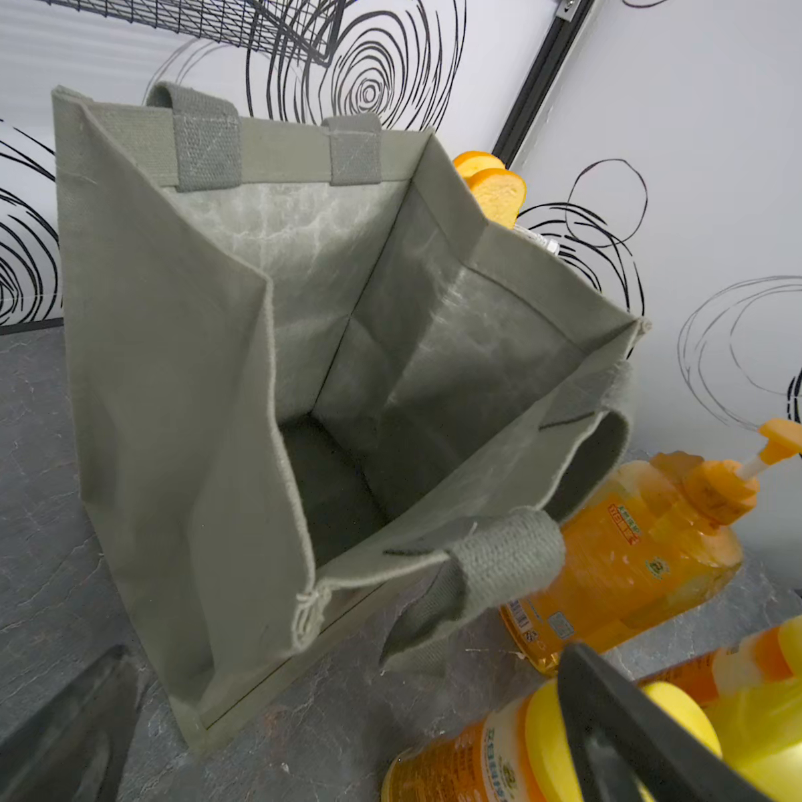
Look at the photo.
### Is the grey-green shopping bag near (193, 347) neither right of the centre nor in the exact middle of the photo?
yes

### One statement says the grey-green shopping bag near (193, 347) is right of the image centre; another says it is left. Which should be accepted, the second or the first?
the second

